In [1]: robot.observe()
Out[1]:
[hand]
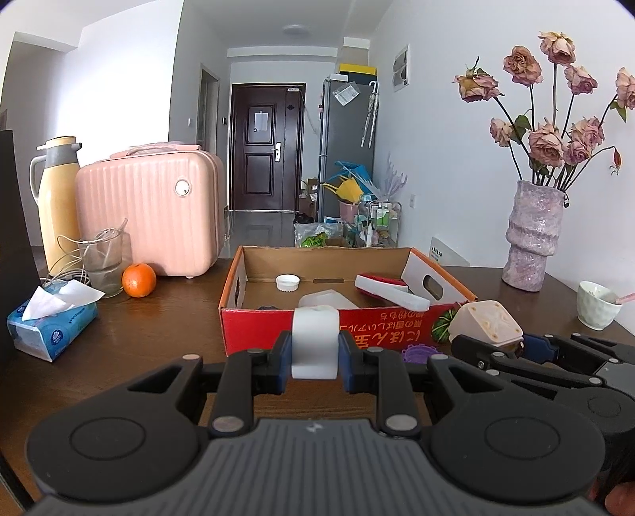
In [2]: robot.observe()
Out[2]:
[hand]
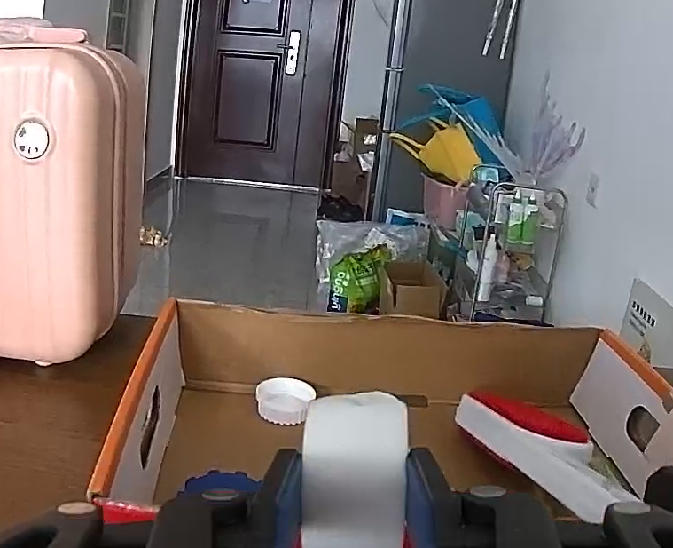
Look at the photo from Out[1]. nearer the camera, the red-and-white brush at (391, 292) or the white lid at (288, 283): the red-and-white brush
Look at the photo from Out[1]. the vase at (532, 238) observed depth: 20 in
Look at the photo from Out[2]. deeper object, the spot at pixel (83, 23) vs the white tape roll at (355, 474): the spot at pixel (83, 23)
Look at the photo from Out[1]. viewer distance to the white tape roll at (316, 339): 5 in
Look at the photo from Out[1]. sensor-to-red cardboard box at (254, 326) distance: 12 in
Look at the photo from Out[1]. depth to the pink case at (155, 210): 18 in
